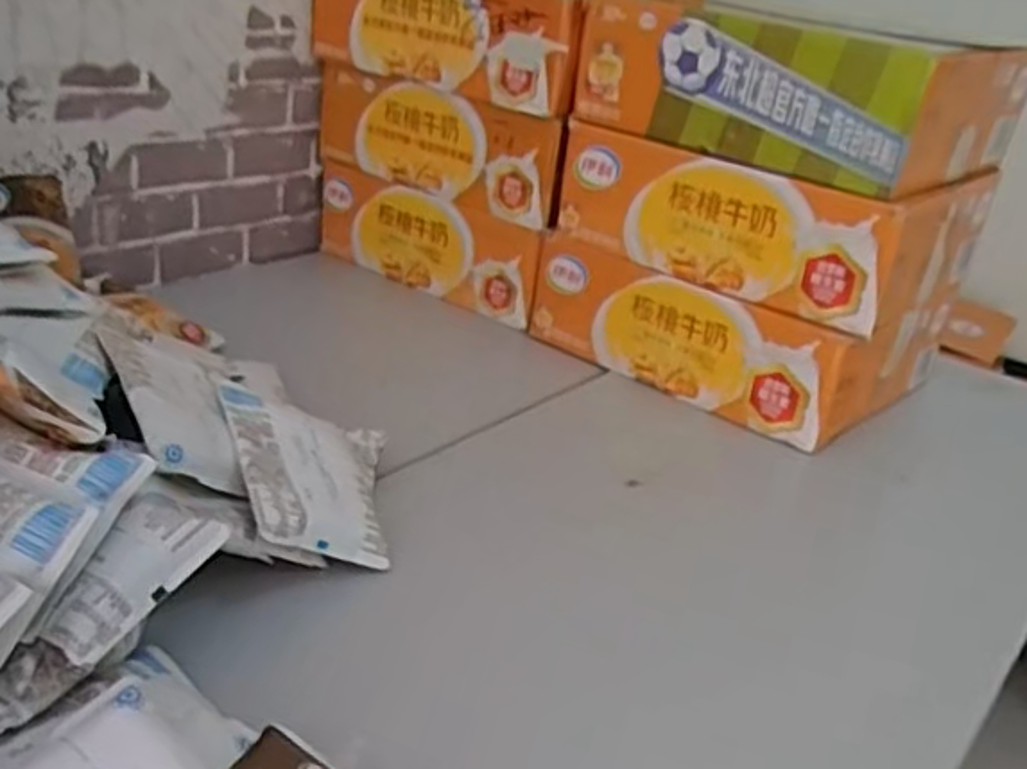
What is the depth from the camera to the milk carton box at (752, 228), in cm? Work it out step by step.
Edge pixels: (557, 207), (972, 256)
True span parallel to the image plane ≈ 38.4 cm
Apparent span = √((972 − 557)² + (256 − 207)²) = 418 px
Focal length ≈ 1010 px
Distance = focal length × true span / apparent span = 1010 × 38.4 / 418 = 92.8 cm
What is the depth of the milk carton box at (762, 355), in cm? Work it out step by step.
Edge pixels: (532, 301), (921, 381)
True span parallel to the image plane ≈ 38.2 cm
Apparent span = √((921 − 532)² + (381 − 301)²) = 397 px
Distance = focal length × true span / apparent span = 1010 × 38.2 / 397 = 97.2 cm
